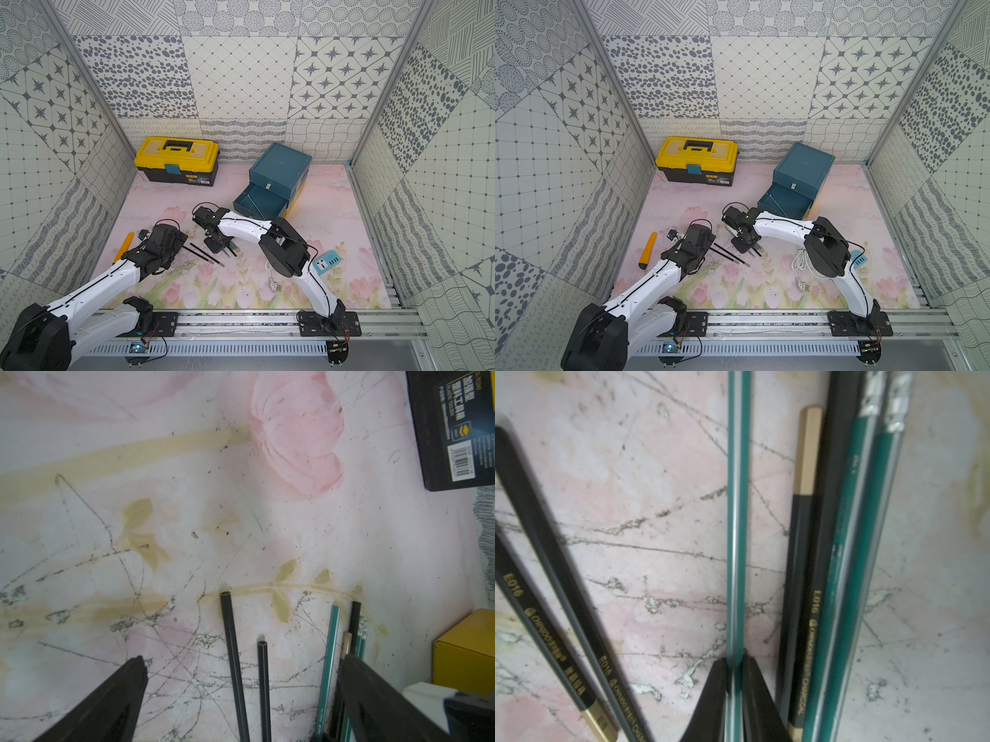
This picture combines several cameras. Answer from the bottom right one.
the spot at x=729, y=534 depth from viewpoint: 0.077 metres
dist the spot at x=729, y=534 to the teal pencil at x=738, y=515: 0.008 metres
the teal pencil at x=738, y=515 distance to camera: 0.074 metres
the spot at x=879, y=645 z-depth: 0.096 metres
